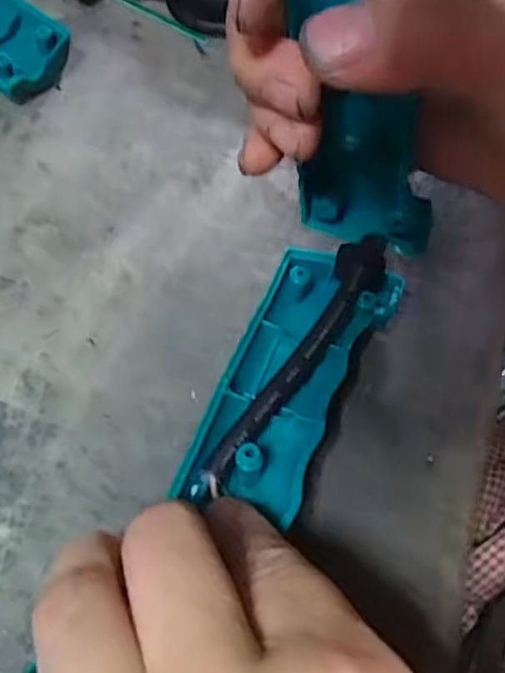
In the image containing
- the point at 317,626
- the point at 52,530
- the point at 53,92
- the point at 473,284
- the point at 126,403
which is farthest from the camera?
the point at 53,92

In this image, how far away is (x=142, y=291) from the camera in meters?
0.25

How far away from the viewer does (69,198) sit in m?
0.27

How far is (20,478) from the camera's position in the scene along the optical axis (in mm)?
210

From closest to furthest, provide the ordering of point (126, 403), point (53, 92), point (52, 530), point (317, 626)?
point (317, 626)
point (52, 530)
point (126, 403)
point (53, 92)

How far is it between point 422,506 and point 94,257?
14.9 centimetres

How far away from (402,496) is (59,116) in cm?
21.8

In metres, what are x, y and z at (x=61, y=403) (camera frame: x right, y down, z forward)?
(-0.064, 0.022, 0.223)

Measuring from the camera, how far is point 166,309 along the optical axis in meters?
0.24

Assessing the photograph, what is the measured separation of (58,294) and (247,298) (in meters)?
0.07

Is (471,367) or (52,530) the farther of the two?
(471,367)

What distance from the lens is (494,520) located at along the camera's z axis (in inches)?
13.62

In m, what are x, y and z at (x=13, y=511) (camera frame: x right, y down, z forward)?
(-0.072, 0.053, 0.204)

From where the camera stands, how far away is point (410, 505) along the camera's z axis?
0.21 m

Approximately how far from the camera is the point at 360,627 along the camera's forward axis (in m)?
0.12

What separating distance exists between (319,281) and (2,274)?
119mm

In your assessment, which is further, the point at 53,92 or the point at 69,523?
the point at 53,92

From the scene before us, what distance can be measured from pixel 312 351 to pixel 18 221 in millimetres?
134

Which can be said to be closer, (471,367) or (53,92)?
(471,367)

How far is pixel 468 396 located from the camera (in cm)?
23.0

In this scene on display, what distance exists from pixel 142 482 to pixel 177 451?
0.048 feet

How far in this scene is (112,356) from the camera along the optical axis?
0.765 feet

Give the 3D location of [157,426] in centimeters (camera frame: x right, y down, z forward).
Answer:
(-3.1, 3.0, 22.1)
